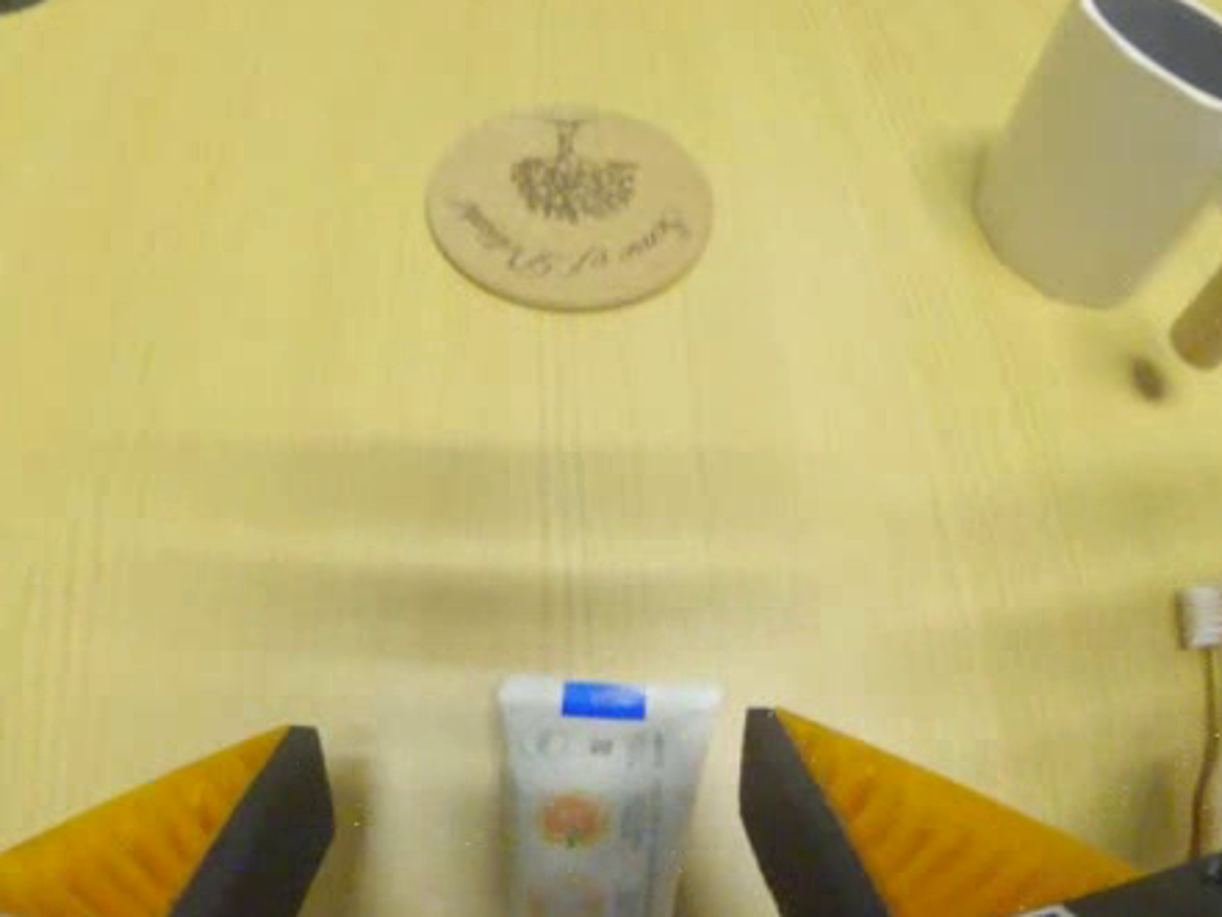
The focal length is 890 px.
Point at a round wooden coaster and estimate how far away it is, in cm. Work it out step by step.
Position in the image: (566, 198)
Opposite edges: (428, 209), (710, 209)
Apparent size = 710 - 428 = 282 px
Real size ≈ 9.3 cm
Depth = focal length × real size / apparent size = 890 × 9.3 / 282 = 29.4 cm
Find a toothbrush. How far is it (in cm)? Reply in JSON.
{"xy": [1206, 613], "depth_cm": 18.5}
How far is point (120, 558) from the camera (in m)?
0.21
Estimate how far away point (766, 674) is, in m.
0.19
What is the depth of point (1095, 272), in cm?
24.6
